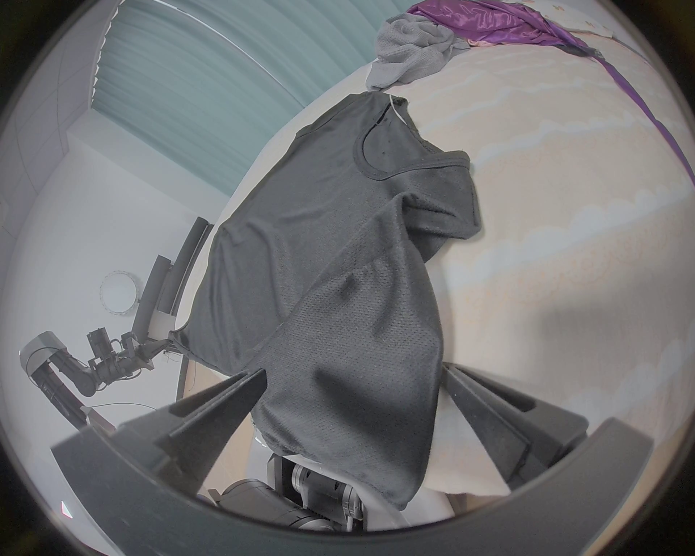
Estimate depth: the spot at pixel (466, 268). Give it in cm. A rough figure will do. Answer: Approx. 9 centimeters.
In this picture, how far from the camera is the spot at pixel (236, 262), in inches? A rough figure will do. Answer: Approx. 11 inches.
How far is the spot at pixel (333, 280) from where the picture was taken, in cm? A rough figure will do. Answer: Approx. 11 centimeters.
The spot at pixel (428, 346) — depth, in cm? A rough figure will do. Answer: Approx. 8 centimeters.
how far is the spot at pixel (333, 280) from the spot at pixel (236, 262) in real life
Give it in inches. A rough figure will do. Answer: Approx. 10 inches.
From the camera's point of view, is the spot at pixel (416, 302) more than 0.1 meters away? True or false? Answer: False.
